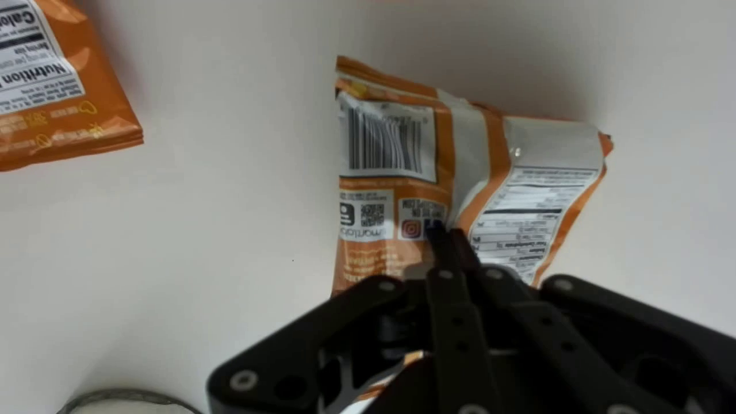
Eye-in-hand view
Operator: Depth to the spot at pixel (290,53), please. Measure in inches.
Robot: 7.7in
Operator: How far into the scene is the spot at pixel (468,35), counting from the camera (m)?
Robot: 0.192m
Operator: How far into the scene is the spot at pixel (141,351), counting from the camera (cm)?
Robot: 27.0cm
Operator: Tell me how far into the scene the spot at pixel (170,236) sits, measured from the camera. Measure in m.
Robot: 0.236m
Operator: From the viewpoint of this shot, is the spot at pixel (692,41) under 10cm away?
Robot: no
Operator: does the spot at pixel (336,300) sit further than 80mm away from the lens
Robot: yes
